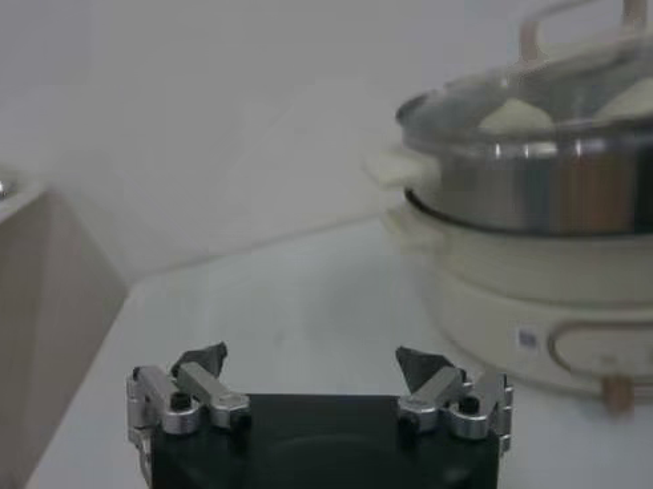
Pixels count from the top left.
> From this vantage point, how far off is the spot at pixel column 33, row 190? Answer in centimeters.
62.5 cm
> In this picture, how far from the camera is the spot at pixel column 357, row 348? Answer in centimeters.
46.7 cm
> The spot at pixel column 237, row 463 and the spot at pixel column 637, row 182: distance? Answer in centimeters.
26.1 cm
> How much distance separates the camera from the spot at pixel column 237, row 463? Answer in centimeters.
12.8 cm
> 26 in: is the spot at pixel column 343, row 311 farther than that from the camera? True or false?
False
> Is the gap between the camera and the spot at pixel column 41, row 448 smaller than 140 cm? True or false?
True
